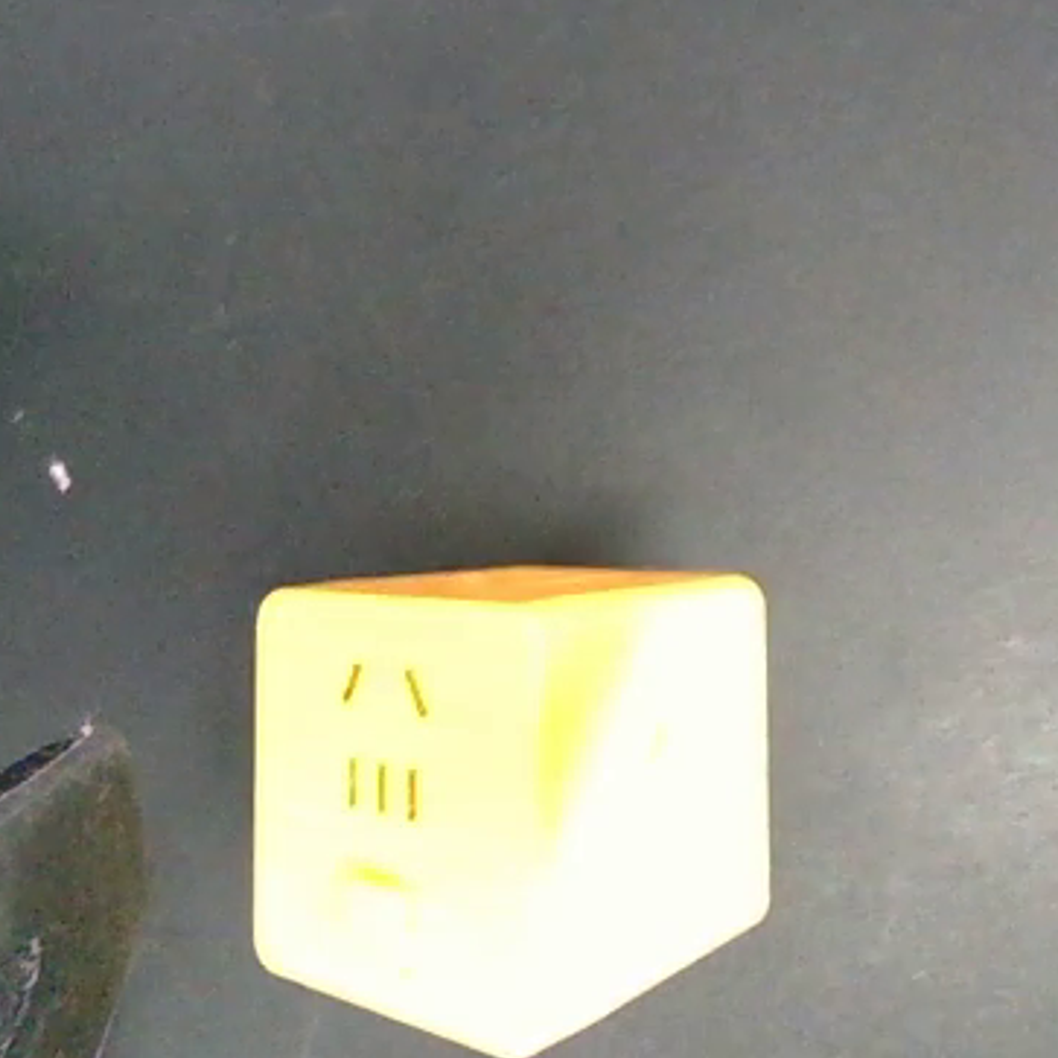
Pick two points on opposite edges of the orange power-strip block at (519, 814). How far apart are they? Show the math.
True size: about 8.1 cm
Opposite edges: (257, 814), (767, 814)
Apparent size = 767 - 257 = 510 px
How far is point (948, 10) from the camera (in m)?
0.24
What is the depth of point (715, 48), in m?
0.24
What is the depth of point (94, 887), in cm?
8.7
